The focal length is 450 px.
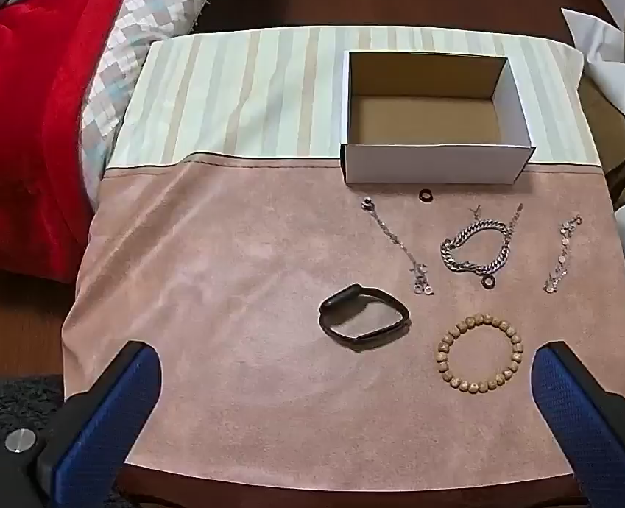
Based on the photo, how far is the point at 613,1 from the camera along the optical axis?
974 mm

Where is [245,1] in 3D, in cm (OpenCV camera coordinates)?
(-21.5, -75.7, 120.8)

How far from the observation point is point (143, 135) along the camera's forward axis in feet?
1.63

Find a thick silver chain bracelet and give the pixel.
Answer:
(477, 249)

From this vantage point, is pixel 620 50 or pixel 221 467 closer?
pixel 221 467

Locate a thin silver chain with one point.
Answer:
(400, 247)

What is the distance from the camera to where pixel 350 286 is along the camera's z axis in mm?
393

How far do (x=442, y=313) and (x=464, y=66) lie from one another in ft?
0.86

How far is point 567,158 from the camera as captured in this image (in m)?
0.44

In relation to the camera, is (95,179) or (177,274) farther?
(95,179)

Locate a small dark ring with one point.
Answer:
(423,196)

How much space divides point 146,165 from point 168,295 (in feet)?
0.52

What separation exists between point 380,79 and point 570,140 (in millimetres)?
233

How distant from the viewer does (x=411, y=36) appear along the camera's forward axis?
1.717 ft

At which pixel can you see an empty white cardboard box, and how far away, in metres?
(438, 163), 0.407 metres

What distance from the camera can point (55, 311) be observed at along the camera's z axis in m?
0.87

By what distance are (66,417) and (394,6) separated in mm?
1349

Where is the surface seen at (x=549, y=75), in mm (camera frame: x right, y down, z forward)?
(302, -224, 487)

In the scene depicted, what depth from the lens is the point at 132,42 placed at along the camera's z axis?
52.9cm

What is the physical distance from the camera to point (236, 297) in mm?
418

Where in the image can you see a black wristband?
(364, 317)

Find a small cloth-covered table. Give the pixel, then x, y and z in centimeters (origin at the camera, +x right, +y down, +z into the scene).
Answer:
(223, 317), at (-8.3, 6.0, 41.2)
